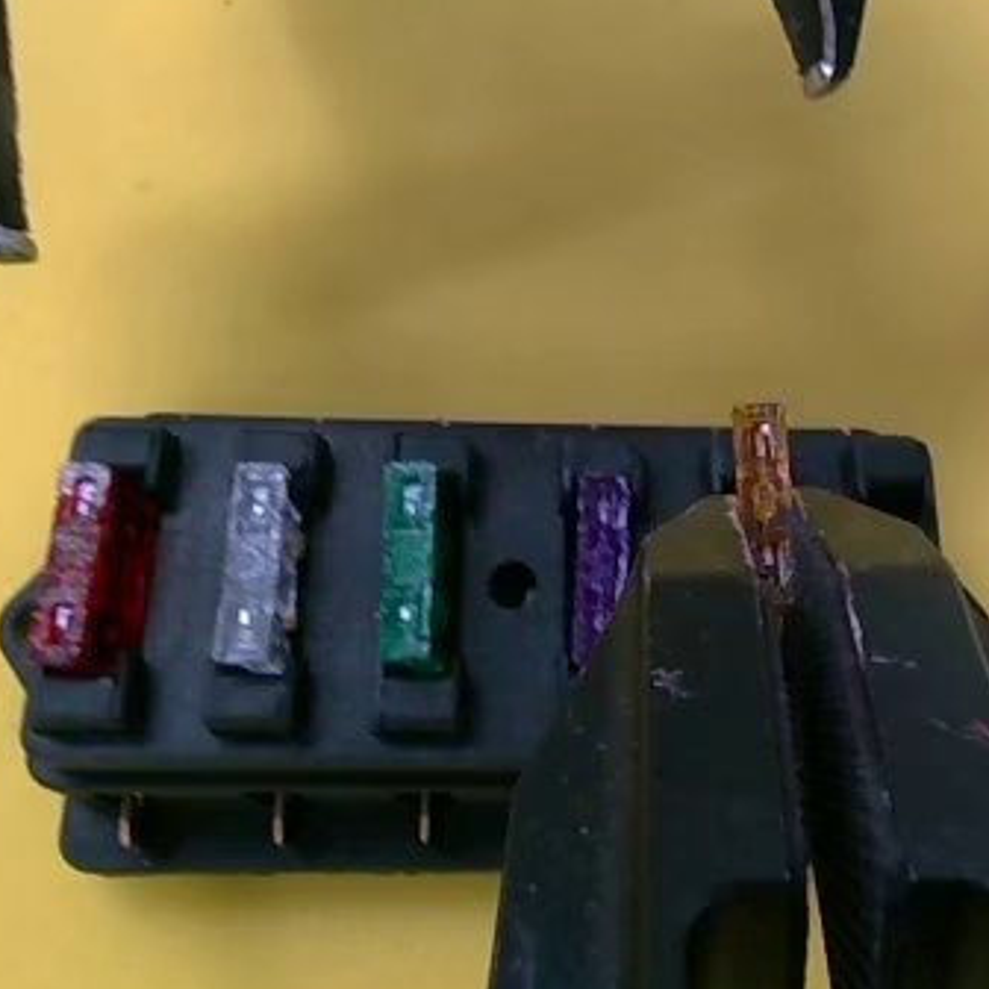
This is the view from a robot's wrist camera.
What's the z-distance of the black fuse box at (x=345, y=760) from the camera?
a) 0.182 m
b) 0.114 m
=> b)
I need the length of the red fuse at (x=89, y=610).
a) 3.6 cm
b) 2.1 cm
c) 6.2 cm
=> b)
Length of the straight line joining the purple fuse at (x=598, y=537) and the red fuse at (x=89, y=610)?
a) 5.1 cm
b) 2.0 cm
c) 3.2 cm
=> a)
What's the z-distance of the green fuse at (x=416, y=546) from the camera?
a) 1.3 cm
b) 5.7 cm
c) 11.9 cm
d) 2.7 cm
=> c)
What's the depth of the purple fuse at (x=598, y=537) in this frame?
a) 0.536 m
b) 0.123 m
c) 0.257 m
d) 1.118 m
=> b)
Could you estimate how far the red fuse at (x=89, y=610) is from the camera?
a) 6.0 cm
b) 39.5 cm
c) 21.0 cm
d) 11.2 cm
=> d)
